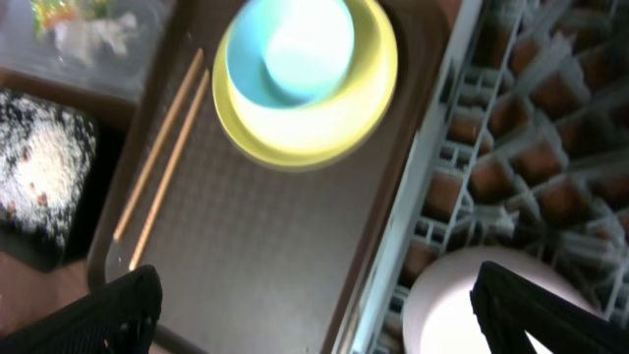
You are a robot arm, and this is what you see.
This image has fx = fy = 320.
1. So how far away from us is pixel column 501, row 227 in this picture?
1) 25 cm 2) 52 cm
1
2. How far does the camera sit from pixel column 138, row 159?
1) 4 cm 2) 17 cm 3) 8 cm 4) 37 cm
4
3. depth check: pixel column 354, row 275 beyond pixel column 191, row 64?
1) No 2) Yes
1
